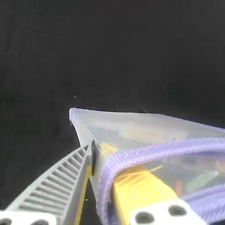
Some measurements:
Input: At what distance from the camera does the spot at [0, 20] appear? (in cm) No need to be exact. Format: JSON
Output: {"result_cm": 36}
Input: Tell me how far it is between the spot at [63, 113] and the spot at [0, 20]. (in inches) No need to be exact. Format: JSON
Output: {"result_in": 8}
